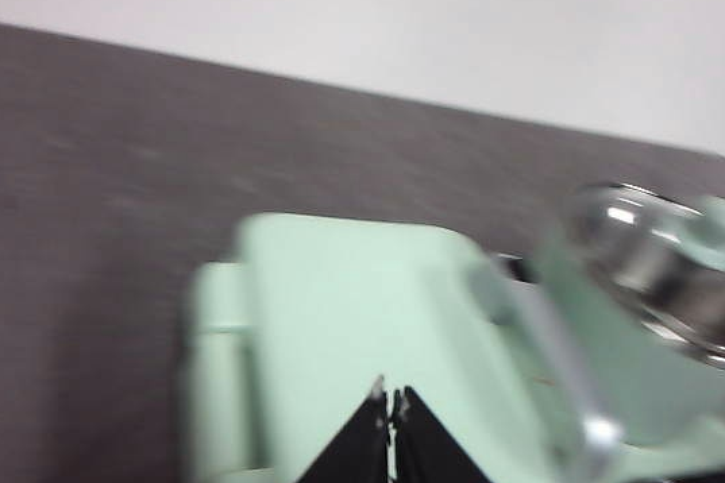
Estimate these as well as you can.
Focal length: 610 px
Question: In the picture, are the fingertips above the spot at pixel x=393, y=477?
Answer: Yes.

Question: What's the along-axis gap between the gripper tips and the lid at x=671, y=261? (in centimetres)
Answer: About 24.1 cm.

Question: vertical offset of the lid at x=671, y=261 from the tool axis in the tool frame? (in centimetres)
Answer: 5.8 cm down.

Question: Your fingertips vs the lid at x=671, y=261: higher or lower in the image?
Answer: Lower.

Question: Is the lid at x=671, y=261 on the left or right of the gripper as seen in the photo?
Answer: Right.

